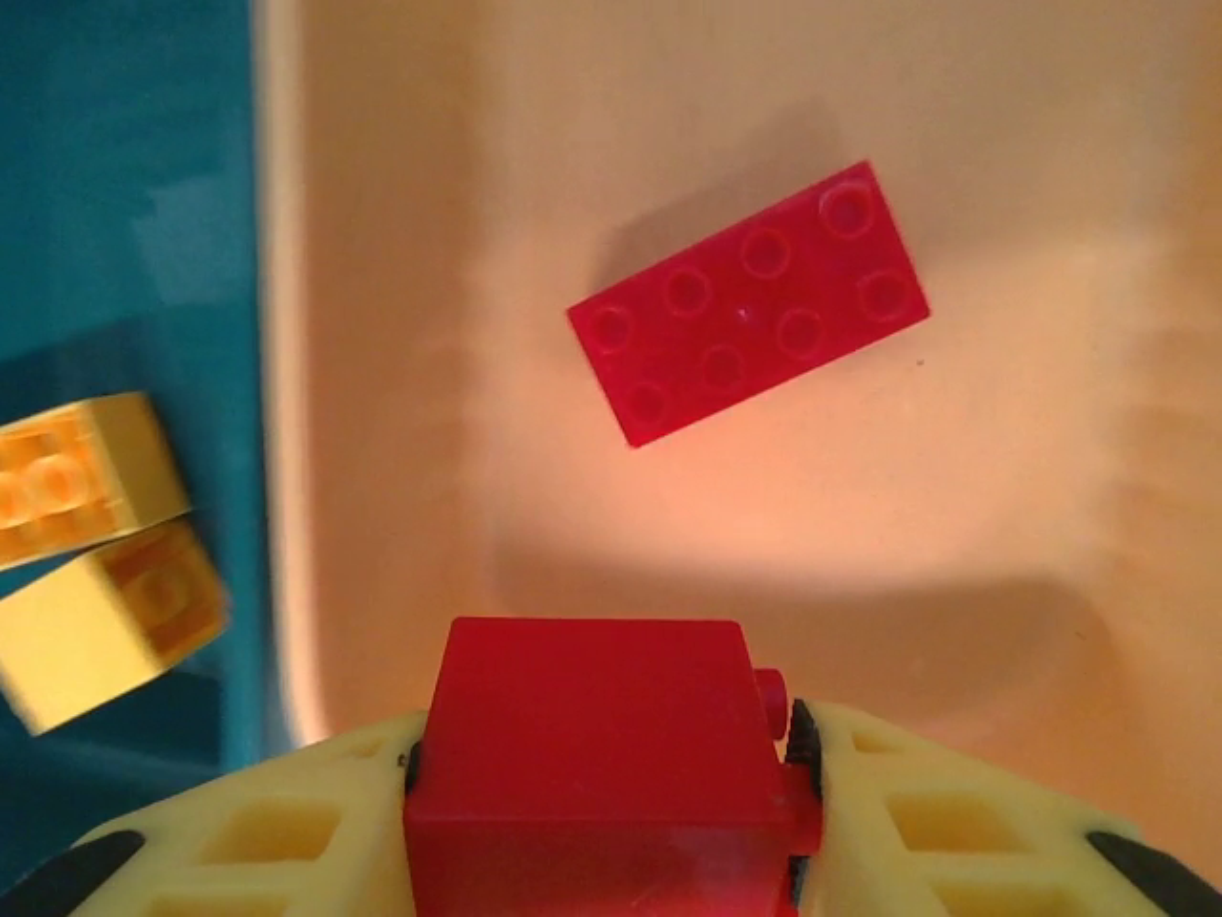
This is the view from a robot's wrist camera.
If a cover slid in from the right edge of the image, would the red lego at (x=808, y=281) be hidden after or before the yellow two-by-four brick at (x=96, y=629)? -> Before
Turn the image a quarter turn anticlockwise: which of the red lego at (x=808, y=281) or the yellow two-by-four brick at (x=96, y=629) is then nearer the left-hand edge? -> The red lego
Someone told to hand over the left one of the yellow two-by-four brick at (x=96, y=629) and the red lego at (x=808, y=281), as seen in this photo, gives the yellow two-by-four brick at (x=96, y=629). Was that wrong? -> No
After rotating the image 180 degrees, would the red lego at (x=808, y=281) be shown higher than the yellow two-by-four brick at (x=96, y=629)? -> No
